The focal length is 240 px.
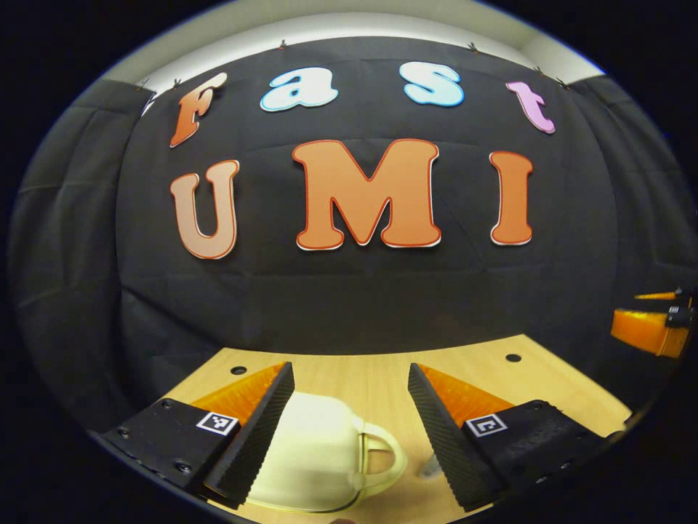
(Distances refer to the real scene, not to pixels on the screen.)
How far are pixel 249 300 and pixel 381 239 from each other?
1.474 ft

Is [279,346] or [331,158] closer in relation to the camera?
[331,158]

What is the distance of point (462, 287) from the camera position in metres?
0.636

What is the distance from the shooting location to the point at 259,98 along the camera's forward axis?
0.482 metres

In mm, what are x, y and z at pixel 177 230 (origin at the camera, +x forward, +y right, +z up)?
(603, -558, 119)

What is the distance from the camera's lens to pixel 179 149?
1.752 feet

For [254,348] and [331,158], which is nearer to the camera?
[331,158]

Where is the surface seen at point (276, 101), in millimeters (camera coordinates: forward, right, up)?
(484, -206, 514)

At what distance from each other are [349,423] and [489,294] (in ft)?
1.922

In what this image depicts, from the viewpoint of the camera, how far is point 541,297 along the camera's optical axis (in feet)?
1.743

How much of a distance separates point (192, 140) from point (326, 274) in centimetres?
67.1

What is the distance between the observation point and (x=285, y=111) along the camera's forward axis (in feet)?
1.618

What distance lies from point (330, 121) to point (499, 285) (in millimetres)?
721

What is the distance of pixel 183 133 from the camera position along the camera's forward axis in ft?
1.706

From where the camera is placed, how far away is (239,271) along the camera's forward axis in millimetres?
636

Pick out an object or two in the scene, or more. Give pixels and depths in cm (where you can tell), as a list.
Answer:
- small skin care tube (430,466)
- small cream suitcase (313,455)
- wooden table (361,381): 58.3 cm

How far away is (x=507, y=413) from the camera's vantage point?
0.067m
